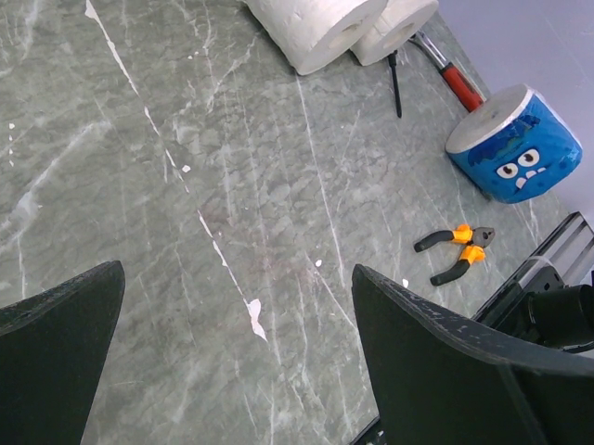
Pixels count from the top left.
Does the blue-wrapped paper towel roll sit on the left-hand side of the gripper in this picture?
no
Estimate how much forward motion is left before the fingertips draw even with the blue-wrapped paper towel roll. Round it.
28 centimeters
